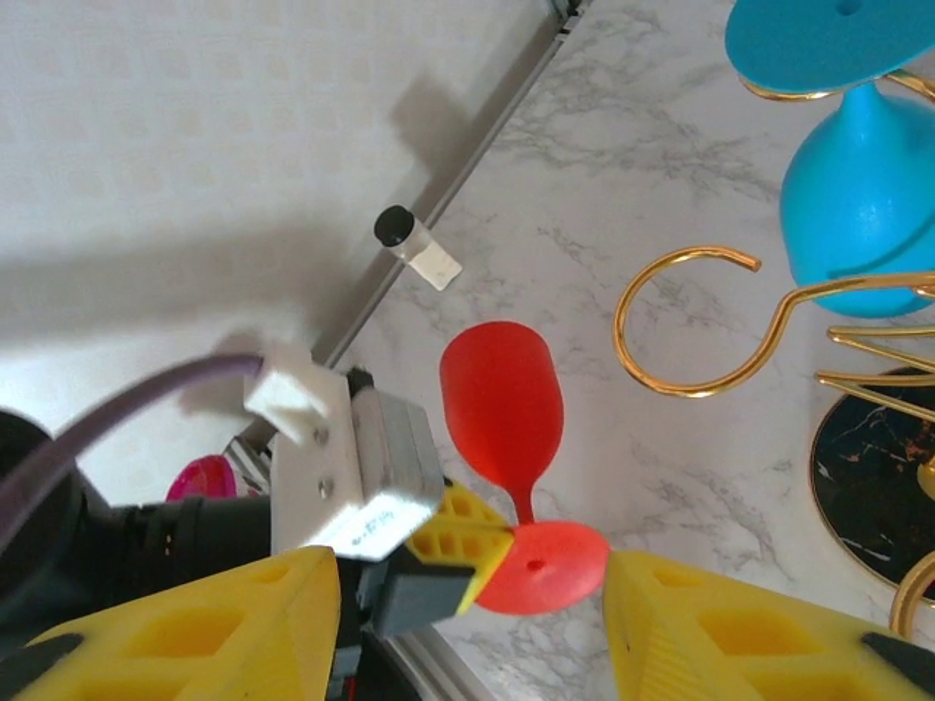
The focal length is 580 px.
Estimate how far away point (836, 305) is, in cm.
29.5
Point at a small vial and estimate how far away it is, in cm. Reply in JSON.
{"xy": [401, 232], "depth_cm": 58.2}
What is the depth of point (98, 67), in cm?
48.3
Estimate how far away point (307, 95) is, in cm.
61.5
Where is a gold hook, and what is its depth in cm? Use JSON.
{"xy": [845, 380], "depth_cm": 40.9}
